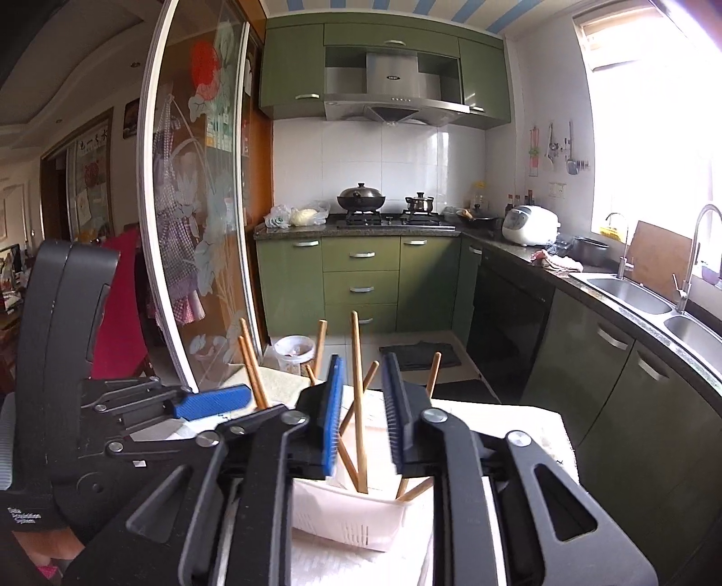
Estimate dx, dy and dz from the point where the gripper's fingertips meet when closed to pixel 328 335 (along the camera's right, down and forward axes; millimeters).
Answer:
(-209, 220, 1752)

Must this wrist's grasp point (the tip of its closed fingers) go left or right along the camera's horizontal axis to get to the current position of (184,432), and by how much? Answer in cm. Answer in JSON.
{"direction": "left", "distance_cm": 27.2}

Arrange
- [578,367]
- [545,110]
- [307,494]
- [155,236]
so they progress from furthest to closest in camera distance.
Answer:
1. [545,110]
2. [578,367]
3. [155,236]
4. [307,494]

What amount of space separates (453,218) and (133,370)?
7.151 ft

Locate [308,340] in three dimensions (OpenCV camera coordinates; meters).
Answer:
(-0.299, 0.254, 1.627)

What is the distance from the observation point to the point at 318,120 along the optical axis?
1.798m

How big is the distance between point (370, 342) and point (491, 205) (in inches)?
55.64

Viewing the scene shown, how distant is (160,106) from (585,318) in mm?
1484

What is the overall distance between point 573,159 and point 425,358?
61.98 inches

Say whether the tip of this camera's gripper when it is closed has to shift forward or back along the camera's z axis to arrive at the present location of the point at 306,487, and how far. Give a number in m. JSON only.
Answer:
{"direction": "forward", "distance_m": 0.020}

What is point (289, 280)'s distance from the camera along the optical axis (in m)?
1.701

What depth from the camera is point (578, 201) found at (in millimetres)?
1140

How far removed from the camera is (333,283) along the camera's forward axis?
1728 millimetres

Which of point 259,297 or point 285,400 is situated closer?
point 285,400

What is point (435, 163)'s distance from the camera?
1964 mm

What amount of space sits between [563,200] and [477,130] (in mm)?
1041

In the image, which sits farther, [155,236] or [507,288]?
[507,288]

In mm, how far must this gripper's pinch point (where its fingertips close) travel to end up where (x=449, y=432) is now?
67

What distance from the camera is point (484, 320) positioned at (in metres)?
1.403

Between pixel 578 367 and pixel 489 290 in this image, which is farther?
pixel 489 290

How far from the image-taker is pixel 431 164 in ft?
6.447

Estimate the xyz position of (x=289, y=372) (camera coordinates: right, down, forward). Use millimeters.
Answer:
(-390, 415, 1486)

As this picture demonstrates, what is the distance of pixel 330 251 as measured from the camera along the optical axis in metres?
1.647

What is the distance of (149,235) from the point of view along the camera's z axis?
0.594 metres

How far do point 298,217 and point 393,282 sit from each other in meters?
0.758

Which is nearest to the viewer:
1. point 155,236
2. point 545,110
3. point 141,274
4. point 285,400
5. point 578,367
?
point 285,400

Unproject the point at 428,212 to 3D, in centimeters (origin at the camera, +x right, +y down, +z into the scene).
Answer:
(48.5, -60.1, 184.4)
